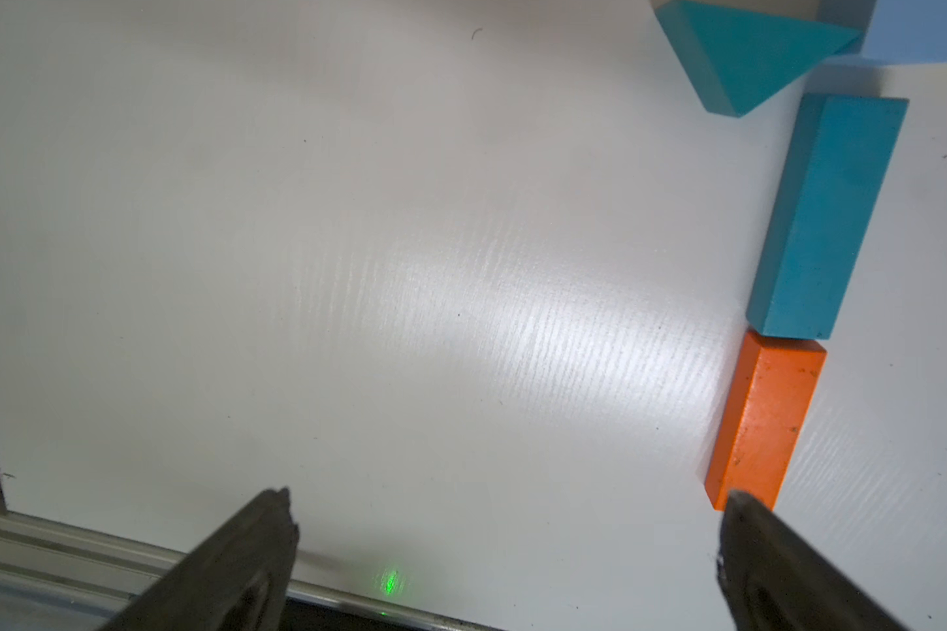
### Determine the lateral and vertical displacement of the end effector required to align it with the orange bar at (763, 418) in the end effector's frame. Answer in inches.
Right by 4.6 in, down by 2.3 in.

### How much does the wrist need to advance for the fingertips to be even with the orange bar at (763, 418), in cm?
About 8.6 cm.

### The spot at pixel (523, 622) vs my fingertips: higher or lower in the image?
Lower.

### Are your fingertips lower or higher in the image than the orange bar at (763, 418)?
Lower.

